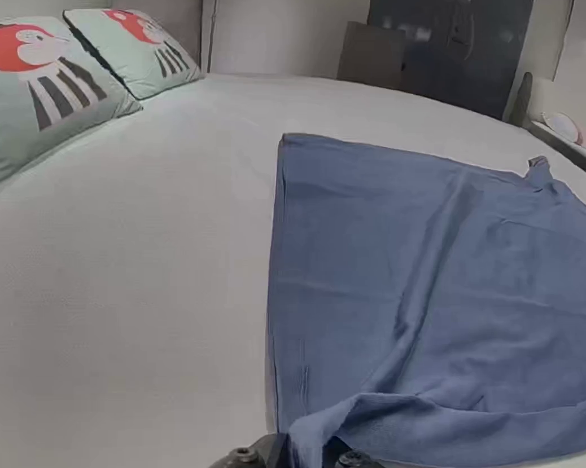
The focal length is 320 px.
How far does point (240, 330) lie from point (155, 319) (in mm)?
55

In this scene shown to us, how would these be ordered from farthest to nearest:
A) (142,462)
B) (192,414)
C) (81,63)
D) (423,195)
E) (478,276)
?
(81,63), (423,195), (478,276), (192,414), (142,462)

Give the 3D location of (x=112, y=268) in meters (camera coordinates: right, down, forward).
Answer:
(-0.136, 0.020, 0.218)

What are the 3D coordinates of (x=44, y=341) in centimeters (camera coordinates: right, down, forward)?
(-16.0, 5.9, 15.7)

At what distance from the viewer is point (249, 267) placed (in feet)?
0.745

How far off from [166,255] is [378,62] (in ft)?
6.571

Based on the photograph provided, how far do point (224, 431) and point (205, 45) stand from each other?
297.4cm

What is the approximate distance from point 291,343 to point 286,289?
4.4 centimetres

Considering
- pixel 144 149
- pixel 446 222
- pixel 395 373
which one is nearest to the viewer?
pixel 395 373

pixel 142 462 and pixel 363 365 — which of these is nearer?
pixel 142 462

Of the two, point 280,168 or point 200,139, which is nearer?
point 280,168

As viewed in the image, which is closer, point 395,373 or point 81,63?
point 395,373

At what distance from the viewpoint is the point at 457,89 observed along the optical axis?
8.479ft

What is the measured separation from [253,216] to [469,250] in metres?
0.200

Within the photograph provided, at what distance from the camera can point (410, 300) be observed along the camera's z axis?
0.209 m

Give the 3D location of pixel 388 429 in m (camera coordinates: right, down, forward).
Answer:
(0.046, 0.091, 0.127)

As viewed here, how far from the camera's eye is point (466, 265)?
0.819ft

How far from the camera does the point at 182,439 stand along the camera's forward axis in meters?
0.123

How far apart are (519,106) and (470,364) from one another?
334.2 cm

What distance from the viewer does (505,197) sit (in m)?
0.387

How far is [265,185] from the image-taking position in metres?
0.338

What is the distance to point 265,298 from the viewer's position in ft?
0.666

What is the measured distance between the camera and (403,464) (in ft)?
0.395
